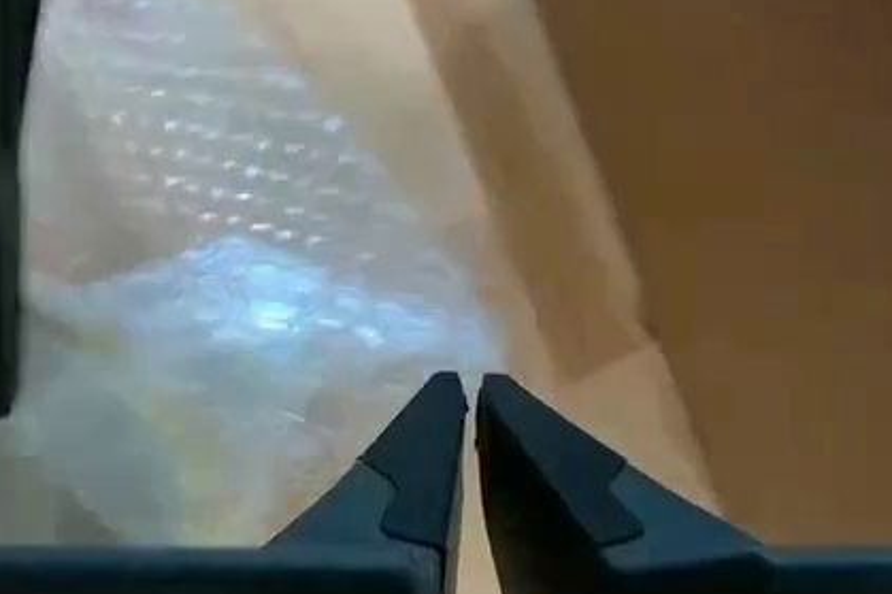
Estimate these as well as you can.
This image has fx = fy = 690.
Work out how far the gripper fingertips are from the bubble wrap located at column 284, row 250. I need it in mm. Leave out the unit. 122
